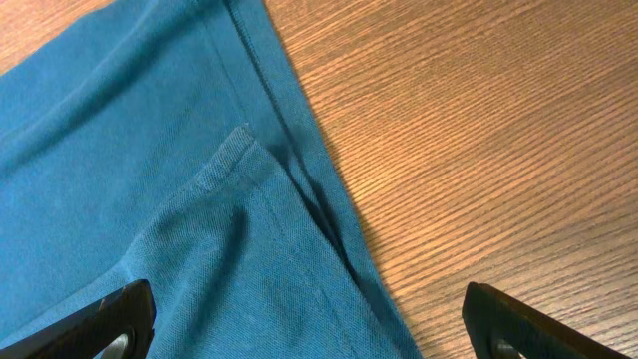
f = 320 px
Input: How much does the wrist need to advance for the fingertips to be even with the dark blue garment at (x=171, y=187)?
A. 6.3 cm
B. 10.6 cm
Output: B. 10.6 cm
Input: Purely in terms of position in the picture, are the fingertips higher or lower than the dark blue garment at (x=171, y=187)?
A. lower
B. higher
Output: A. lower
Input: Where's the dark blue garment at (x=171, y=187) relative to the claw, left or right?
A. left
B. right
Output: A. left
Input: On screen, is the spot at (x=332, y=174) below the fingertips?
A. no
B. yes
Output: A. no
